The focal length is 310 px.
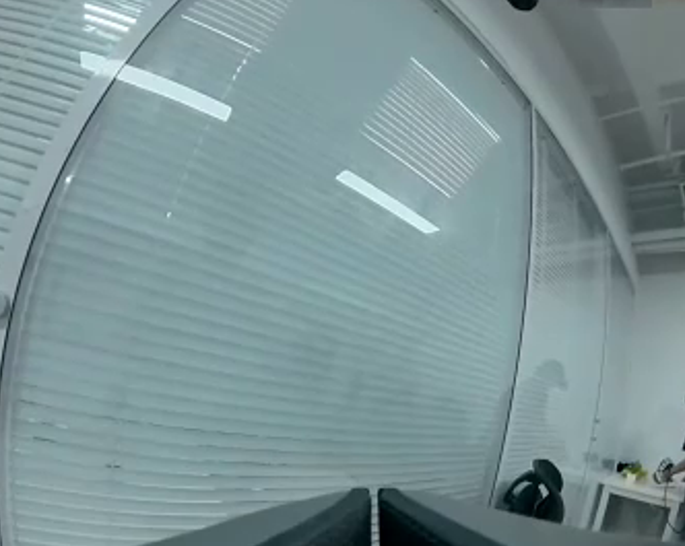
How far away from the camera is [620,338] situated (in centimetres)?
159.5

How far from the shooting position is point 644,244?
6.441 feet

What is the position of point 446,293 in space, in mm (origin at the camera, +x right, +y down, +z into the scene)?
(234, 42, 679)

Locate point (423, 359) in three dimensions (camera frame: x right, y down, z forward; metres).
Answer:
(0.170, 0.178, 0.616)

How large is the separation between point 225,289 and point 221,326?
54 millimetres

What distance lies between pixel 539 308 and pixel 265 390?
2.905 ft

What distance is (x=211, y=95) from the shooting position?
0.474 metres

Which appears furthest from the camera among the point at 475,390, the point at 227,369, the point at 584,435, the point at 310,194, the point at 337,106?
the point at 584,435

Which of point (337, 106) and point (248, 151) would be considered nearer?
point (248, 151)

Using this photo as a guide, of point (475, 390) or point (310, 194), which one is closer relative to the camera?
point (310, 194)

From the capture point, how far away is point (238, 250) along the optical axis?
18.33 inches

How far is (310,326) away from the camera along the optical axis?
1.656 ft

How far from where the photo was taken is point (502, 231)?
2.769ft

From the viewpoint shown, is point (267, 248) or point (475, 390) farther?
point (475, 390)

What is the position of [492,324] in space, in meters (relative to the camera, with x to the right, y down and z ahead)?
(0.394, 0.126, 0.758)

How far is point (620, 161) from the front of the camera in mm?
2113

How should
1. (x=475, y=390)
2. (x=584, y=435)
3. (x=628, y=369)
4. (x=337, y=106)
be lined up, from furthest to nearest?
(x=628, y=369)
(x=584, y=435)
(x=475, y=390)
(x=337, y=106)

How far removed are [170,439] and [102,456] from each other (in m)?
0.097

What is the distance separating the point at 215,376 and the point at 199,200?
25.5cm

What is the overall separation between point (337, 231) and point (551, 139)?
1.248m

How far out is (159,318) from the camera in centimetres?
39.3

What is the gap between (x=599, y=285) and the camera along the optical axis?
4.458ft

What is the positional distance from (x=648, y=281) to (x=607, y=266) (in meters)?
1.226
